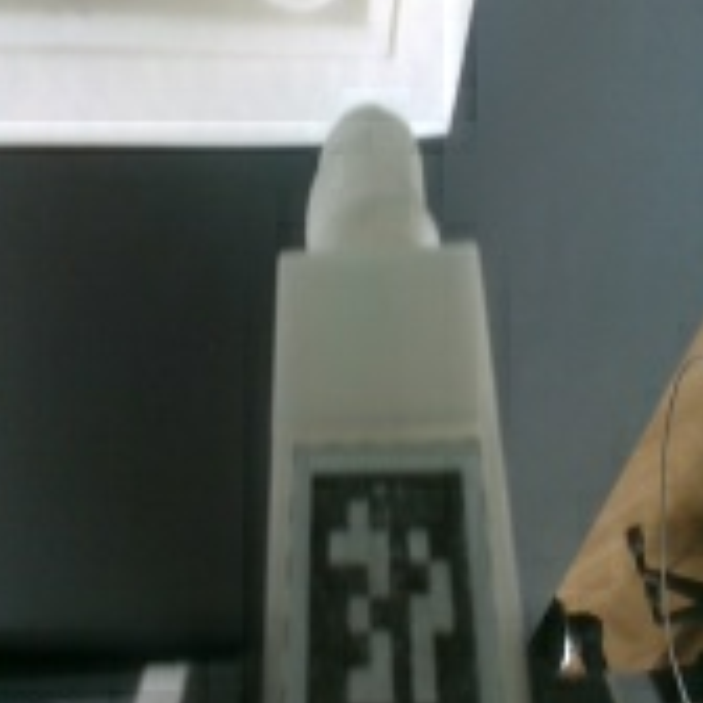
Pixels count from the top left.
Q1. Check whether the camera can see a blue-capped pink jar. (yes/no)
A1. no

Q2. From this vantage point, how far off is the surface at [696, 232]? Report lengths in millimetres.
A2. 262

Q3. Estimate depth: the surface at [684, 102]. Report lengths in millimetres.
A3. 227

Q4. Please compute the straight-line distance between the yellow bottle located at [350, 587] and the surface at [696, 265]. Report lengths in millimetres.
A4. yellow bottle not found

